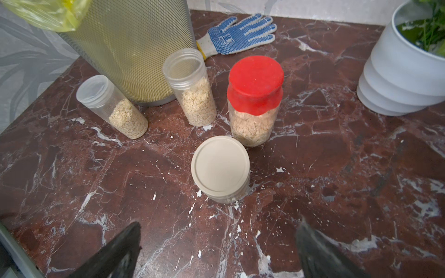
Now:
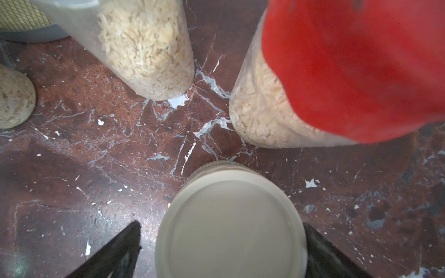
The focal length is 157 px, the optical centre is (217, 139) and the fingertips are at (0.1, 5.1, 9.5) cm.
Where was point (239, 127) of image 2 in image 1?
[234, 134]
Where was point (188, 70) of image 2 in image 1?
[212, 111]
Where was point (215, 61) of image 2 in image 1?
[227, 110]
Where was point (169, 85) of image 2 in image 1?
[203, 116]
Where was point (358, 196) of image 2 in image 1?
[313, 179]
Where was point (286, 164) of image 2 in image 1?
[264, 158]
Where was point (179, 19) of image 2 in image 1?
[209, 92]
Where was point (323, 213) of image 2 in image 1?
[289, 188]
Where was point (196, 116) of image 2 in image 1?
[216, 134]
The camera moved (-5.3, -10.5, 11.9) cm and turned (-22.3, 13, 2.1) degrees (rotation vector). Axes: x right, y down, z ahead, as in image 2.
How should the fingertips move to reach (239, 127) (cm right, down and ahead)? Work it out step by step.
Match in image 1: (234, 134)
Lens distortion: small
Corrected for the turn = (234, 134) rotated by (22.3, -13, -2.1) degrees = (196, 68)
Parallax in y = 68 - 127 = -59 px
Pixels from centre = 68 - 139 = -71 px
Depth = (focal length · move down - pixels from centre · move ahead) / parallax = (157 · (-10.5) - (-71) · 11.9) / (-59) = (-1648.5 - (-844.9)) / (-59) = -803.6 / (-59) = 13.6 cm
Right of the camera = (x - centre x) · depth / focal length = (239 - 217) · 13.6 / 157 = 1.9 cm
Down from the camera = (y - centre y) · depth / focal length = (127 - 139) · 13.6 / 157 = -1.0 cm
From the fingertips = (right, down, depth) - fingertips = (1.9, -1.0, 13.6) - (0.1, 5.1, 9.5) = (1.8, -6.1, 4.1) cm
Is that point where the fingertips would close? no
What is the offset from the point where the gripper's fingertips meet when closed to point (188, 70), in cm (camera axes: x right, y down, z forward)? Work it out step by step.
Match in image 1: (212, 111)
Lens distortion: small
Corrected for the turn = (212, 111) rotated by (22.3, -13, -2.1) degrees = (168, 37)
Parallax in y = 37 - 70 = -33 px
Pixels from centre = 37 - 139 = -102 px
Depth = (focal length · move down - pixels from centre · move ahead) / parallax = (157 · (-10.5) - (-102) · 11.9) / (-33) = (-1648.5 - (-1213.8)) / (-33) = -434.7 / (-33) = 13.2 cm
Right of the camera ≈ -2.5 cm
Down from the camera ≈ -5.5 cm
From the fingertips = (right, down, depth) - fingertips = (-2.5, -5.5, 13.2) - (0.1, 5.1, 9.5) = (-2.6, -10.6, 3.7) cm
Is that point where the fingertips would close? no
